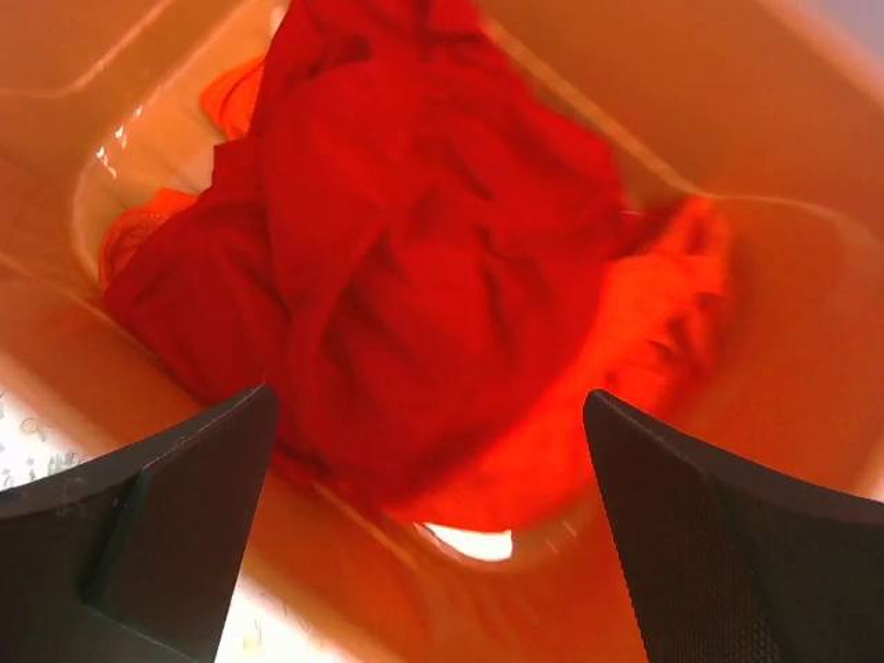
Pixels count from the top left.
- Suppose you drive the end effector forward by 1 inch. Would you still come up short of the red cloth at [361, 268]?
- Yes
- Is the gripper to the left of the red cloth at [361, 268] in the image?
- No
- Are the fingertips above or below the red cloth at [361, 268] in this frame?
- Below
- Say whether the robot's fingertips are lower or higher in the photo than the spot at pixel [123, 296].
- Lower
